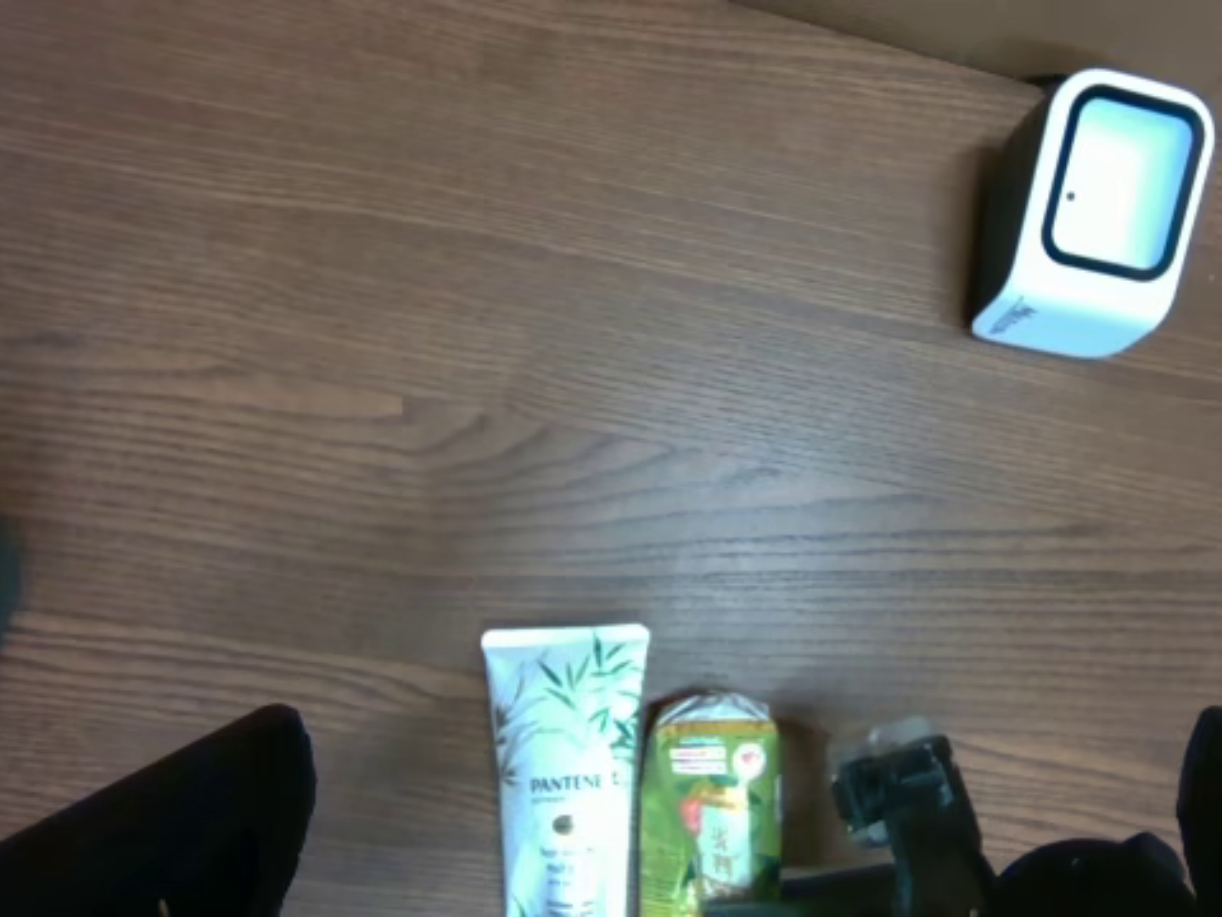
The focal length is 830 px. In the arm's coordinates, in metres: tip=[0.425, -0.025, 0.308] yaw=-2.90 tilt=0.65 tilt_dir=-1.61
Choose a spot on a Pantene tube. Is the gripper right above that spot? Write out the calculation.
Pantene tube: pixel (561, 671)
Where the gripper would land: (595, 631)
Gap right in the image ≈ -0.015 m
Gap up in the image ≈ -0.017 m
Image right, in the arm's axes = (cos(yaw), sin(yaw)) = (cos(-2.90), sin(-2.90)) = (-0.971, -0.239)
Image up, in the arm's axes = (-sin(yaw), cos(yaw)) = (0.239, -0.971)
Move = gap right × image right + gap up × image up = -0.015 × (-0.971, -0.239) + (-0.017) × (0.239, -0.971) = (0.011, 0.020) m
Goal = tip + move = (0.425, -0.025) + (0.011, 0.020) = (0.436, -0.005) m
Length of the move = √(0.011² + 0.020²) = 0.023 m
Lined up (within 0.02 m)? 0.023 ≥ 0.02, so no
